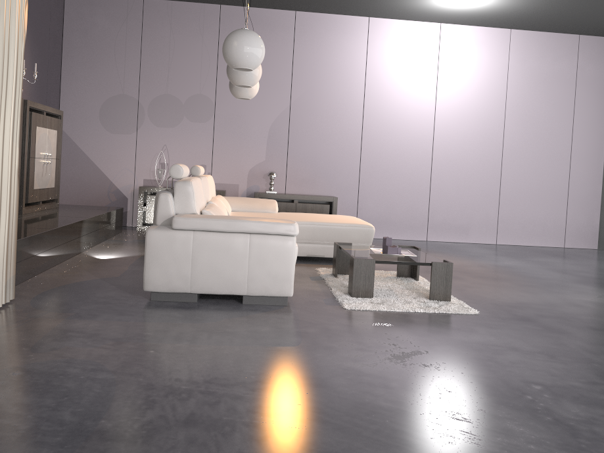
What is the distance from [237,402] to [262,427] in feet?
0.72

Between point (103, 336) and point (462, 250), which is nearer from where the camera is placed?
point (103, 336)

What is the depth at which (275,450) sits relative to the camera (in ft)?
5.96

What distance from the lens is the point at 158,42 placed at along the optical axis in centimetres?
749

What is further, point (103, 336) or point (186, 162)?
point (186, 162)

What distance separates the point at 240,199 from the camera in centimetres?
614

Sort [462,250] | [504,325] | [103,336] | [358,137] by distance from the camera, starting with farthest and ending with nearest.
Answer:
1. [358,137]
2. [462,250]
3. [504,325]
4. [103,336]

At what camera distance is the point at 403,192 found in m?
8.01

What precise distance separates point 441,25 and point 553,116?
2029 mm

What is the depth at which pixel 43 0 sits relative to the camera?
6608 mm

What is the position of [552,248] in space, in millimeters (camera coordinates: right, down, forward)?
(3456, 304, 8093)

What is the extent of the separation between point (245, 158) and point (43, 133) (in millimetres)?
2697

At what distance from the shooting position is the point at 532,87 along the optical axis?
26.4 feet

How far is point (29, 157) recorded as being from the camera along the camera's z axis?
5.53 metres

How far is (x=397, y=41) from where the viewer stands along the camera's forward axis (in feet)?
25.6

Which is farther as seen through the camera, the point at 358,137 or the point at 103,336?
the point at 358,137

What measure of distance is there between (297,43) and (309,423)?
6451 mm

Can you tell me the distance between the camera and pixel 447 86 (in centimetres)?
792

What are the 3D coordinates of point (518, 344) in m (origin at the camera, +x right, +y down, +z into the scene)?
(1.15, 0.63, 3.15)

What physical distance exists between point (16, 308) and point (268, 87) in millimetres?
5127

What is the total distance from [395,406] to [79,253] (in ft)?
12.7

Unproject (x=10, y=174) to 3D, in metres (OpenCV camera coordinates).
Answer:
(-1.62, -0.29, 3.21)

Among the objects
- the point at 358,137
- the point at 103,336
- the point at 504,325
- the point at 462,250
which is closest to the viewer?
the point at 103,336
